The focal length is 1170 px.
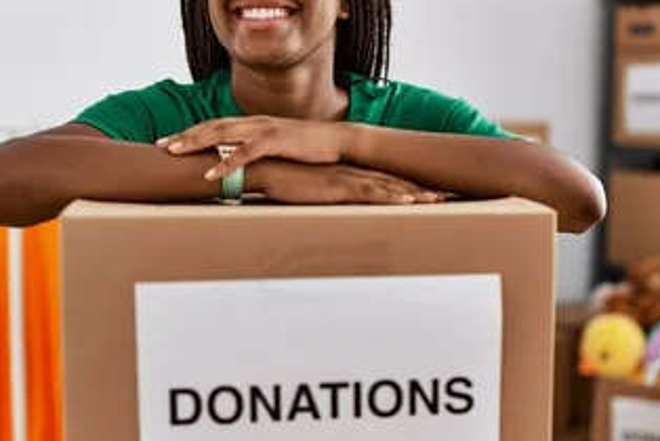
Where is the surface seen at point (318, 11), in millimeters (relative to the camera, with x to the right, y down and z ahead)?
(-10, -195, 1100)

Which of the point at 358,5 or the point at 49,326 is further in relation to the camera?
the point at 49,326

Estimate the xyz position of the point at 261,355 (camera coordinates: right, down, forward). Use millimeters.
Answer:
(-48, 96, 835)

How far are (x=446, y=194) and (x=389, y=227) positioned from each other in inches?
7.2

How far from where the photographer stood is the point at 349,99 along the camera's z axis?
1.20m

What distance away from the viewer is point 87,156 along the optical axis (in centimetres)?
98

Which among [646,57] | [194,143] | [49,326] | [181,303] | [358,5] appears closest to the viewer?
[181,303]

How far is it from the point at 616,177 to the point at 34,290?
192cm

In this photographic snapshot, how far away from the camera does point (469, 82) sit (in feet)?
11.7

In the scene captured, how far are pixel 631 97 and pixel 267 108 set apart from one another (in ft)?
8.84

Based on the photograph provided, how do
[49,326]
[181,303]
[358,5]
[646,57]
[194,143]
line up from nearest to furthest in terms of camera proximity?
[181,303], [194,143], [358,5], [49,326], [646,57]

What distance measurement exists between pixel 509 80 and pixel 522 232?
2841mm

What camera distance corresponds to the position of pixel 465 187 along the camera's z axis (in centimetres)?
101

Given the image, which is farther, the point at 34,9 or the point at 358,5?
the point at 34,9

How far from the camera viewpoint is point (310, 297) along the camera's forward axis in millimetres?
838

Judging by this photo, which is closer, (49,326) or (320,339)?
(320,339)

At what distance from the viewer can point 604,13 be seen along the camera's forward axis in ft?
12.5

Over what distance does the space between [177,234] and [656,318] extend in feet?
8.99

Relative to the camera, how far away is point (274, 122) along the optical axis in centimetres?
101

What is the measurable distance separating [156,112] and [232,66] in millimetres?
92

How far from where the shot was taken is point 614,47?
12.3 feet

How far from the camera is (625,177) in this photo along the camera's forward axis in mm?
3678

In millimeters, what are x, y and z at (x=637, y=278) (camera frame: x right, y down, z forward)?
(918, 172, 3447)
